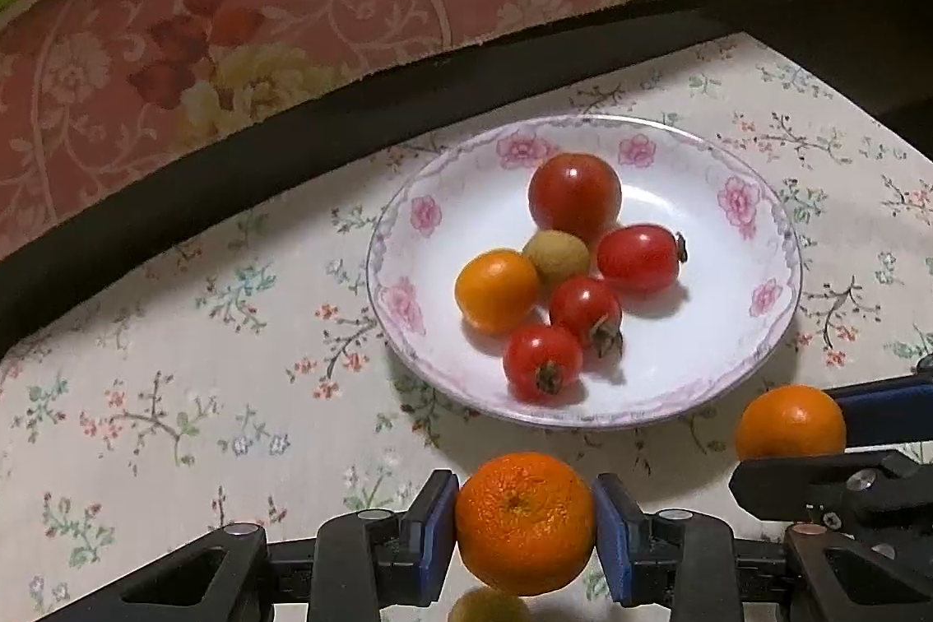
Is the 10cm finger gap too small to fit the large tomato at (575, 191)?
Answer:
No
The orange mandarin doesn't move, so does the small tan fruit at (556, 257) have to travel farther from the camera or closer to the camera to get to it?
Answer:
Closer
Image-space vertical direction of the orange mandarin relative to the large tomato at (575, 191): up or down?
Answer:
Down
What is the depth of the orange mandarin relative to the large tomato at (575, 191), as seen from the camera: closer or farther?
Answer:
Closer
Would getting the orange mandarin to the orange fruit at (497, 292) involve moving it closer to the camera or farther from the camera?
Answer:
Farther
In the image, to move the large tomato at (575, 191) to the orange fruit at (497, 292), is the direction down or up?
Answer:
Down
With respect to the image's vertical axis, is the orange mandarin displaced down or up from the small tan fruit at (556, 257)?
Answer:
Down
